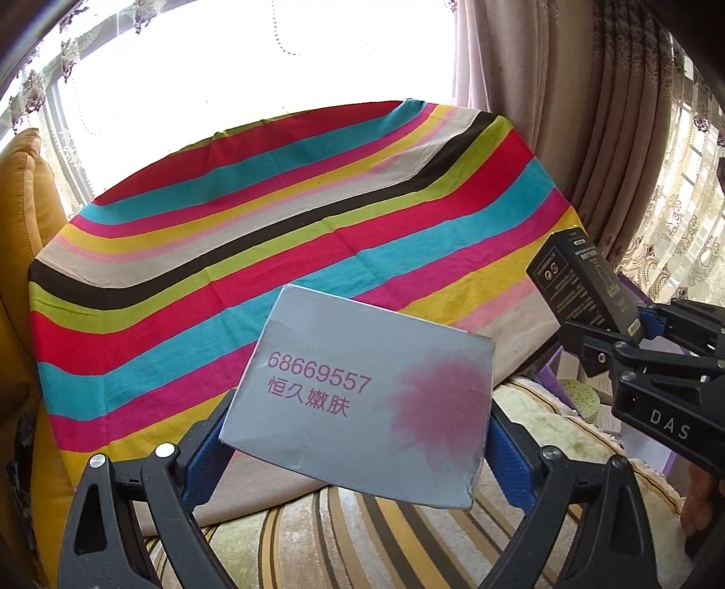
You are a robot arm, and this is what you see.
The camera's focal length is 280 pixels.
Query: does the surface at (x=186, y=285) sit closer to the lens than the surface at (x=284, y=287) does
Answer yes or no.
Result: No.
Query: Could you estimate how far the surface at (x=404, y=159) is from the camera? (Unit: cm)
Result: 50.9
Query: Which is at less depth: the surface at (x=297, y=490) or the surface at (x=544, y=133)?
Result: surface at (x=297, y=490)
